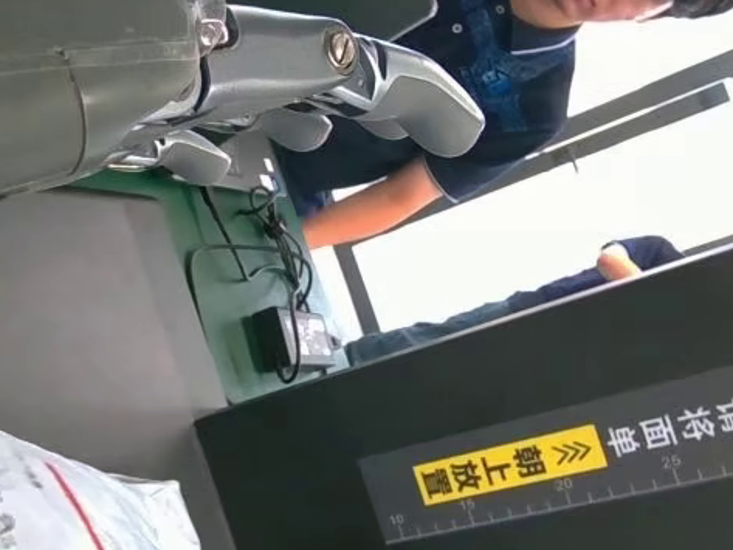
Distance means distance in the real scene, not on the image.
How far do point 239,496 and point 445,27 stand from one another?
86.5 cm

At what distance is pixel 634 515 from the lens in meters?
0.329

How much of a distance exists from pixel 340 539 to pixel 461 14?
2.895 ft

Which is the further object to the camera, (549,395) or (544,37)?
(544,37)

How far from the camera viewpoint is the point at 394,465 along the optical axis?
1.184ft

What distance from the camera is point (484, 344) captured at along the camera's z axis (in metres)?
0.346

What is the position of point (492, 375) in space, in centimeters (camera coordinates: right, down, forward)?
(6.3, 5.2, 34.5)

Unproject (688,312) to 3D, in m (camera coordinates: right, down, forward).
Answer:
(0.147, 0.018, 0.320)

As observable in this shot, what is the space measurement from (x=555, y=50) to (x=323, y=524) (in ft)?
2.932

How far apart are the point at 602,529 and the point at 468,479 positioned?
67mm

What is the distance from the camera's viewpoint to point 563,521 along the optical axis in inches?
13.30

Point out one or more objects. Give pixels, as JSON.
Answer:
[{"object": "package", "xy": [16, 536]}]

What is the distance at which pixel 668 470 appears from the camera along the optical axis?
0.324 metres

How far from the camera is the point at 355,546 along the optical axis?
14.50 inches

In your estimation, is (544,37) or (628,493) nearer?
(628,493)

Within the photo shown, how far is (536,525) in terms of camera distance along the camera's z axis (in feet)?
1.120

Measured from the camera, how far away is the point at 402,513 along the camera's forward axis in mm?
360
